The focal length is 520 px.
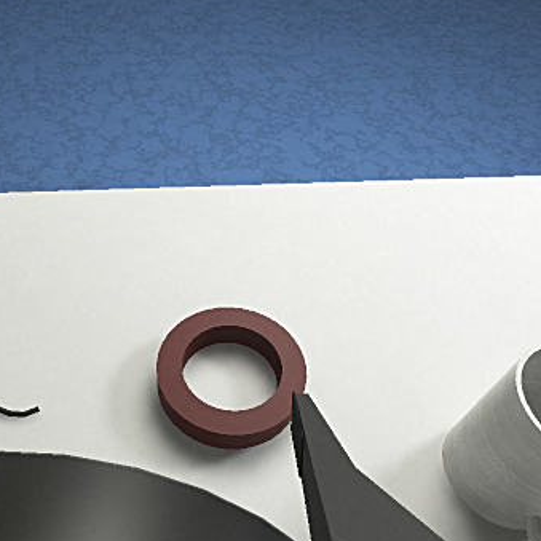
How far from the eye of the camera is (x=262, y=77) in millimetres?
2340

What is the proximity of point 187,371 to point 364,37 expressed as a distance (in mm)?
2677

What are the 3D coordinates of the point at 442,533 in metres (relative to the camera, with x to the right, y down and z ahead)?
(0.117, 0.179, 0.343)

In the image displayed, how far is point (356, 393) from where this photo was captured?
410mm

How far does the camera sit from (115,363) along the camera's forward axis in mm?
394

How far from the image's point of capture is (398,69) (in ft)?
8.362

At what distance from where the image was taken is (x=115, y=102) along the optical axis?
81.01 inches

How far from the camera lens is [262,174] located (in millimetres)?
1873

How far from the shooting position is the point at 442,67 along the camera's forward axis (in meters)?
2.616

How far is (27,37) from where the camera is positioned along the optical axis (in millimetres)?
2315

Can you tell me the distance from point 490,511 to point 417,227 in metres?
0.298

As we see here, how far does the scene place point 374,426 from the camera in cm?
39.2

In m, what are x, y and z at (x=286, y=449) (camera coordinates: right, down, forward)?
(0.012, 0.131, 0.367)

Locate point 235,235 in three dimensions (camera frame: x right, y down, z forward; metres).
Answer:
(-0.035, -0.033, 0.515)
